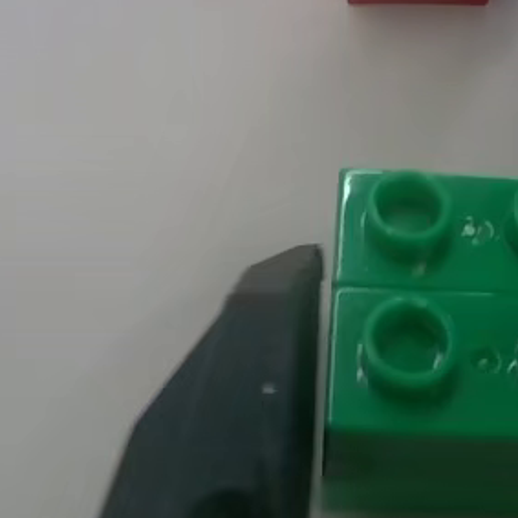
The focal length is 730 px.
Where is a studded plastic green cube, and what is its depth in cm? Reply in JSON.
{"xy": [482, 343], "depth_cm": 7.6}
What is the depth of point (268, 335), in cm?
7.5
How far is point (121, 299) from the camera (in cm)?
10.7
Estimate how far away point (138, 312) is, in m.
0.106
